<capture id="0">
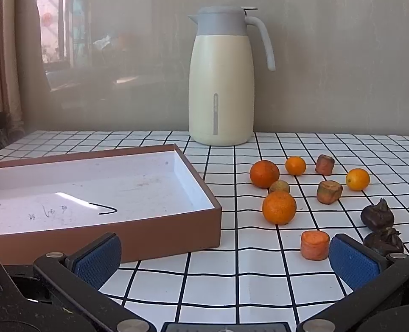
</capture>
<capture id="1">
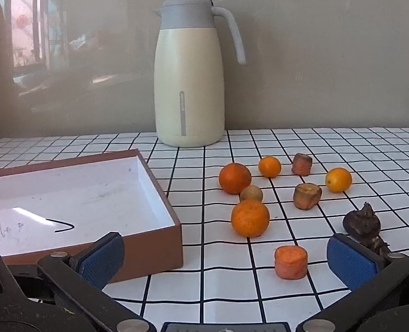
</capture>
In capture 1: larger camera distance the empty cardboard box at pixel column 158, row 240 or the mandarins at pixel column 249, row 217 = mandarins
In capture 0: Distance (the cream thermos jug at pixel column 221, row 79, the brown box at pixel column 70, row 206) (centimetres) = 35.1
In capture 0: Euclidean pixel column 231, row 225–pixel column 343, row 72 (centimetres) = 51.8
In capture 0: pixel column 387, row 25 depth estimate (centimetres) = 62.1
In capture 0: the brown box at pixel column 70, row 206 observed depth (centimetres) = 39.1
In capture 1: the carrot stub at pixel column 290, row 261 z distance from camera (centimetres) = 24.9
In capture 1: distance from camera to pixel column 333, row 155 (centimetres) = 52.5
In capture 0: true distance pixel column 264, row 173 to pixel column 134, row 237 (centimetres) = 21.7
